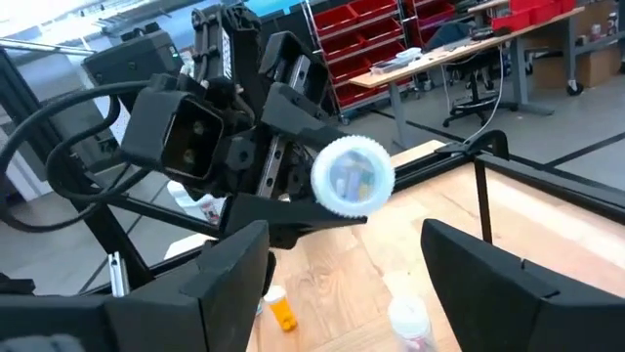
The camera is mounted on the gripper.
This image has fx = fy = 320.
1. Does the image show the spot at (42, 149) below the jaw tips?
No.
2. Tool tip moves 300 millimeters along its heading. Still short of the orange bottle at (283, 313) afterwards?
No.
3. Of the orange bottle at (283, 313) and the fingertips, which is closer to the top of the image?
The fingertips.
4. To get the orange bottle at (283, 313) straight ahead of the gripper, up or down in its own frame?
Down.
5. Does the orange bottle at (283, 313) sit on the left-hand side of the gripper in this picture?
Yes.
